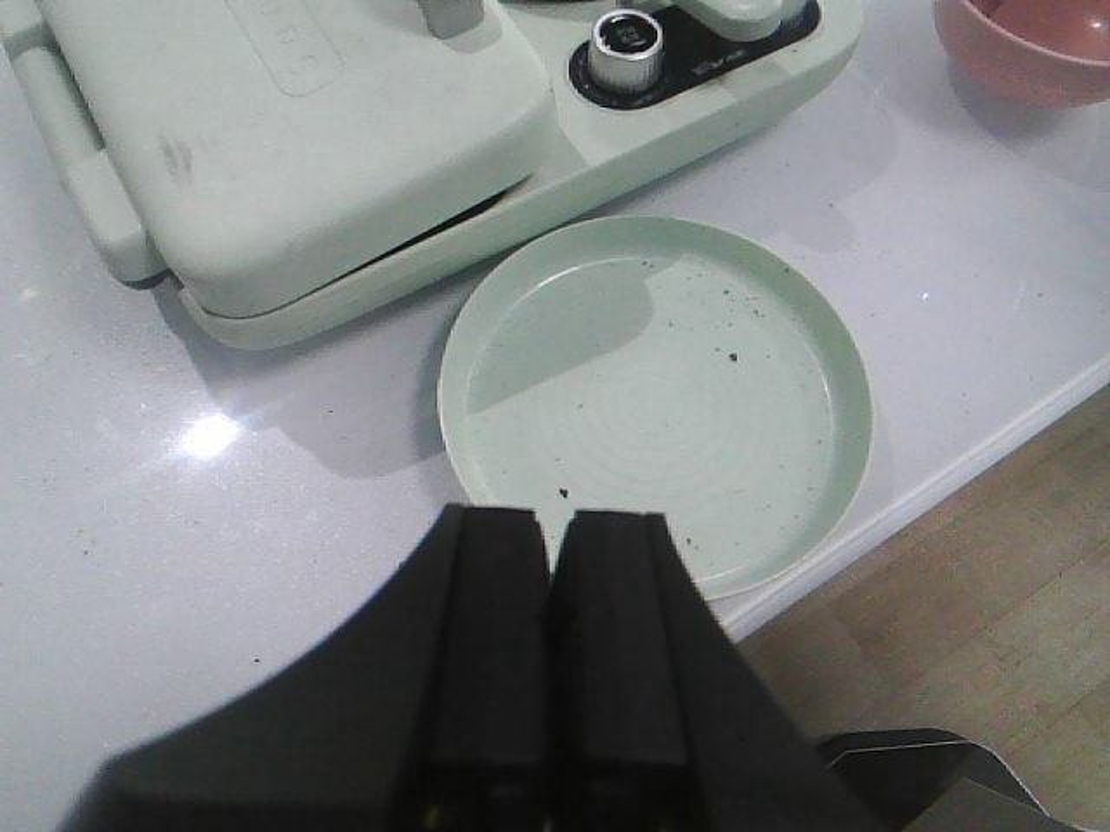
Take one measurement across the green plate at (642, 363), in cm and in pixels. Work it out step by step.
Real size: about 18.4 cm
Edge pixels: (449, 337), (866, 456)
Size in pixels = sqrt((866 - 449)^2 + (456 - 337)^2) = 434 px
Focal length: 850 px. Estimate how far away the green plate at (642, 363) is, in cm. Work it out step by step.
Depth = focal length * real size / size in pixels = 850 * 18.4 / 434 = 36.0 cm
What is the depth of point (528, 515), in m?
0.114
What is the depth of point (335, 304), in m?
0.346
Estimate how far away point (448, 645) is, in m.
0.085
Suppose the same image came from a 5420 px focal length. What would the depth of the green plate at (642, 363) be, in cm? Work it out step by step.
Depth = focal length * real size / size in pixels = 5420 * 18.4 / 434 = 229.8 cm
